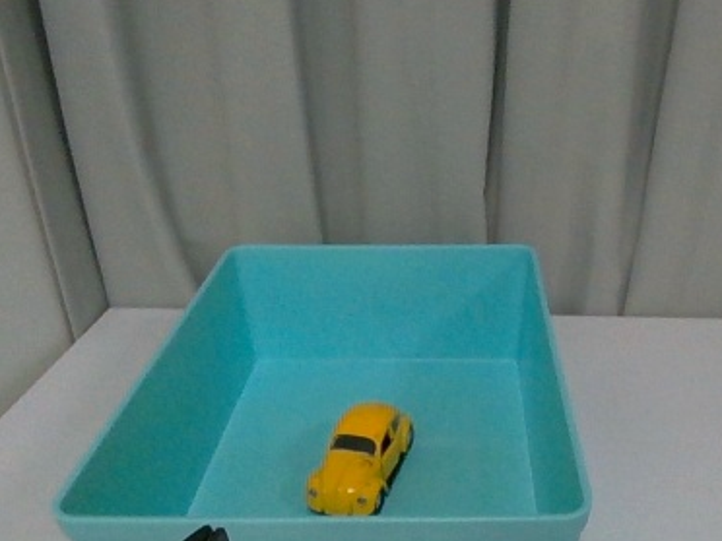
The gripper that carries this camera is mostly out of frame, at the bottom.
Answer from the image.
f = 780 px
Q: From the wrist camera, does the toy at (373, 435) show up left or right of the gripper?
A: left
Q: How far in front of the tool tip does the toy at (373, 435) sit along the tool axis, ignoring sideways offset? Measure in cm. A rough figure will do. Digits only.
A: 30
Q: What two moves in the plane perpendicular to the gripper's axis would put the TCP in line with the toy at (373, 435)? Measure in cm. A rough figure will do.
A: left 6, down 19
